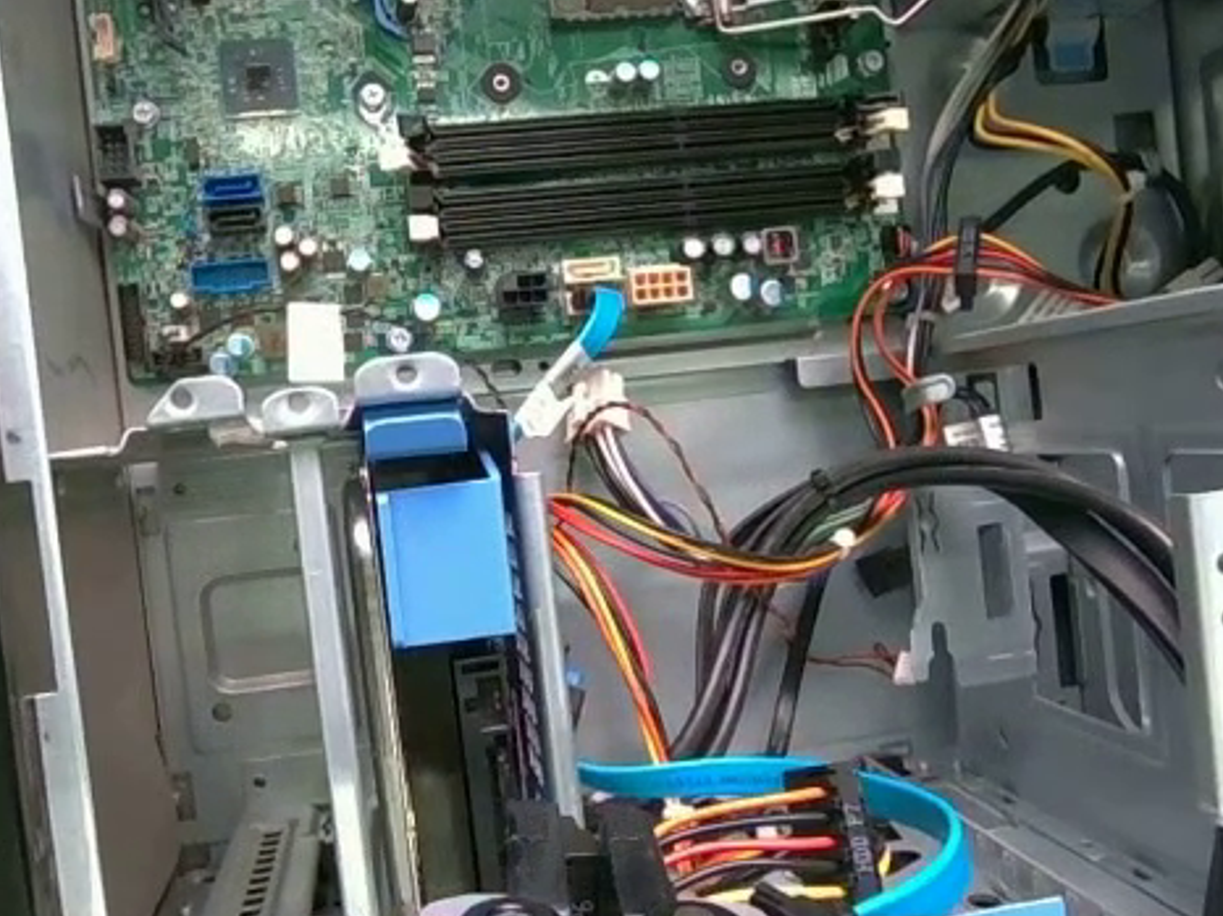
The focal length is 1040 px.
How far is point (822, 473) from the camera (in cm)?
29.0
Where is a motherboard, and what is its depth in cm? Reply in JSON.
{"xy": [421, 87], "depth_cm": 31.7}
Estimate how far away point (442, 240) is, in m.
0.314
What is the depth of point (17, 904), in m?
0.151
